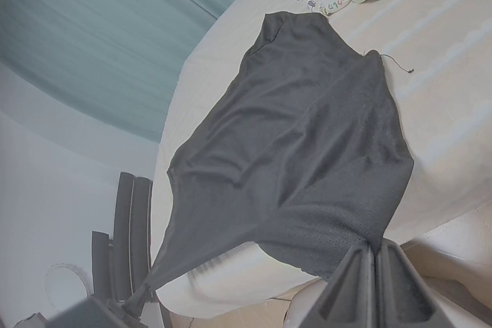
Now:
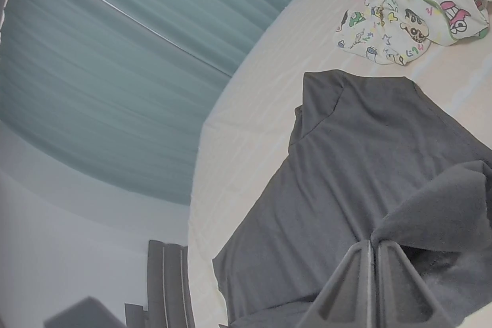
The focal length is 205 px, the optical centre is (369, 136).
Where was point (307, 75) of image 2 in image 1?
[266, 15]
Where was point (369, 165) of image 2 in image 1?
[283, 78]
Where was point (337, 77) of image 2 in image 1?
[282, 15]
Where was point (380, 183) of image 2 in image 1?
[285, 88]
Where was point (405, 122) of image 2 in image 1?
[310, 50]
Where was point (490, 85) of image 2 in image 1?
[369, 29]
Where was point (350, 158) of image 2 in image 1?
[275, 74]
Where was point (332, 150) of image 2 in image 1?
[267, 69]
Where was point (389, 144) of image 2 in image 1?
[298, 64]
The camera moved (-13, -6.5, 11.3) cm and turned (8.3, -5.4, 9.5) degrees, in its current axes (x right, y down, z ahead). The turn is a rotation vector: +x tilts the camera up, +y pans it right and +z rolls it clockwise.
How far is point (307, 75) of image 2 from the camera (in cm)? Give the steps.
Match in image 1: (266, 15)
Lens distortion: too large to triangulate
Depth by eye ≈ 34.7 cm
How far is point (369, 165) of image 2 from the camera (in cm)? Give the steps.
Match in image 1: (283, 78)
Lens distortion: too large to triangulate
Depth by eye ≈ 25.4 cm
